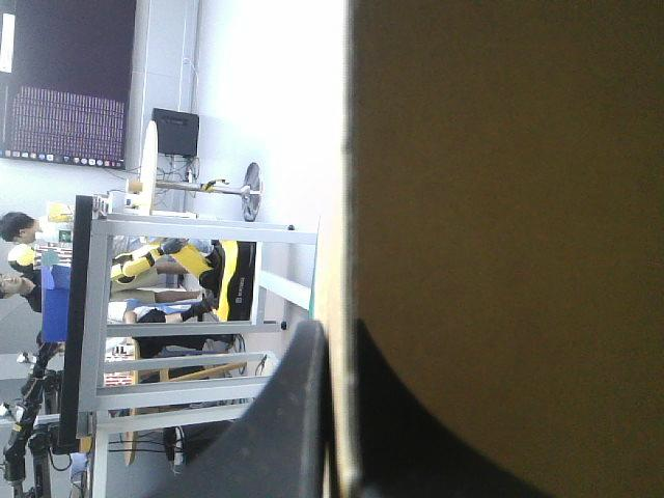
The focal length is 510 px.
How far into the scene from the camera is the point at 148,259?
10.866 ft

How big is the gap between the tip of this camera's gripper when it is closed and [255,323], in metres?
3.13

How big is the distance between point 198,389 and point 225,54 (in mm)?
3542

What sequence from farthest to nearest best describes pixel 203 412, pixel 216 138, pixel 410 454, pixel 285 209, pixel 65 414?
pixel 216 138 > pixel 285 209 > pixel 203 412 > pixel 65 414 > pixel 410 454

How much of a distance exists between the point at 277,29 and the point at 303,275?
174.6cm

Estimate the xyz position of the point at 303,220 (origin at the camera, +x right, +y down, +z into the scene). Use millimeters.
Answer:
(-134, -16, 2778)

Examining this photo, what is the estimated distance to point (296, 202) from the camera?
9.543 ft

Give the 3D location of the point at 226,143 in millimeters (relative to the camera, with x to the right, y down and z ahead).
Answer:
(-869, -685, 4401)

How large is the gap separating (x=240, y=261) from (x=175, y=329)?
633 millimetres

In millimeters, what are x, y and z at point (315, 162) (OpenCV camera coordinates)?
(-65, -323, 2702)

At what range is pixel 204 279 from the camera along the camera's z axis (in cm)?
358.0

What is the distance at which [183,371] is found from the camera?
122.18 inches

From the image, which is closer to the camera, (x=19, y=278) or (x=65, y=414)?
(x=65, y=414)

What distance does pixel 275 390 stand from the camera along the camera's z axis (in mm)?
86

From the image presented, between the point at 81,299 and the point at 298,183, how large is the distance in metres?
1.62

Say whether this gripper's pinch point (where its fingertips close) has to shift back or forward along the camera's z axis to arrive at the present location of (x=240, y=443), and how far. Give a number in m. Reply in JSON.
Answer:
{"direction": "back", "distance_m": 0.049}

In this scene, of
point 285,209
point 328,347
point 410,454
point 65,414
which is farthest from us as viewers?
point 285,209

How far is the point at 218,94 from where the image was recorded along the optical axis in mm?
4785

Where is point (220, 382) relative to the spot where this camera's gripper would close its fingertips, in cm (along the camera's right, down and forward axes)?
(-40.1, 55.9, 179.2)

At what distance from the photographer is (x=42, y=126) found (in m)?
4.83

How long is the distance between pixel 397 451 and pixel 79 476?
7.943ft

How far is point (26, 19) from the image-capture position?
184.16 inches

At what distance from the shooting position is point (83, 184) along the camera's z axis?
4991 mm

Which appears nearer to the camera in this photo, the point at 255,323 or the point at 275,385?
the point at 275,385

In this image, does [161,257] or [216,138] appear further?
[216,138]

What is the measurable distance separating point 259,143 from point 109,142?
2.24m

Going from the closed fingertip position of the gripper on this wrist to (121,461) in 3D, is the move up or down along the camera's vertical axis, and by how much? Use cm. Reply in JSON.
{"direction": "down", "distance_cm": 107.3}
